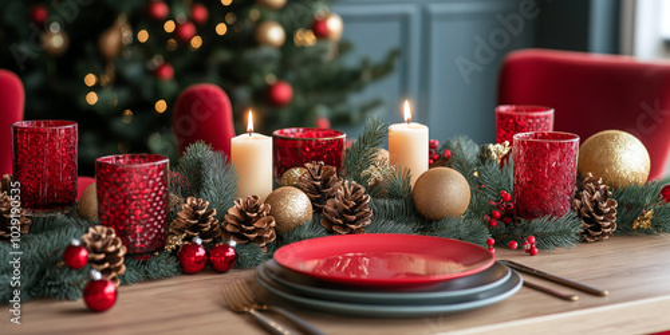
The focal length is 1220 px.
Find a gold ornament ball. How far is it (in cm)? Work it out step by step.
Position in the image: (615, 158)
Endpoints: (579, 149), (650, 166)
Size in pixels = √((650 − 579)² + (166 − 149)²) = 73 px
Actual size ≈ 9.4 cm
Depth = focal length × actual size ÷ size in pixels = 1220 × 9.4 ÷ 73 = 157.1 cm
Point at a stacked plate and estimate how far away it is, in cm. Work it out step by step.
Position in the image: (387, 275)
Endpoints: (256, 272), (521, 280)
Size in pixels = √((521 − 256)² + (280 − 272)²) = 265 px
Actual size ≈ 26.7 cm
Depth = focal length × actual size ÷ size in pixels = 1220 × 26.7 ÷ 265 = 122.9 cm
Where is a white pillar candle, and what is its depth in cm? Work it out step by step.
Position in the image: (252, 162)
Endpoints: (249, 110), (261, 200)
Size in pixels = √((261 − 249)² + (200 − 110)²) = 91 px
Actual size ≈ 10.9 cm
Depth = focal length × actual size ÷ size in pixels = 1220 × 10.9 ÷ 91 = 146.1 cm
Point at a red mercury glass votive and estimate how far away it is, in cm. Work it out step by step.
Position in the image: (134, 200)
Endpoints: (125, 154), (146, 257)
Size in pixels = √((146 − 125)² + (257 − 154)²) = 105 px
Actual size ≈ 11.1 cm
Depth = focal length × actual size ÷ size in pixels = 1220 × 11.1 ÷ 105 = 129.0 cm
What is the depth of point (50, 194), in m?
1.40
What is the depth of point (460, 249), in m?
1.30
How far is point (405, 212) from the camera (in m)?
1.46
